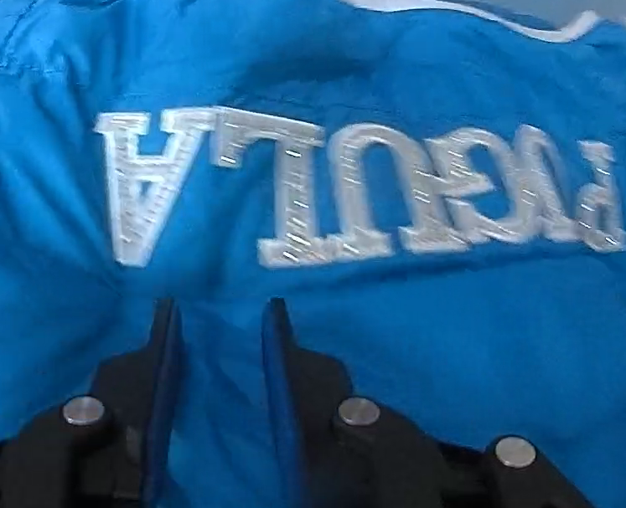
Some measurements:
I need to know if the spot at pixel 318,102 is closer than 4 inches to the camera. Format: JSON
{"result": false}
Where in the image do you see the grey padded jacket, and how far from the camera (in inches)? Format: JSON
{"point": null, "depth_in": null}
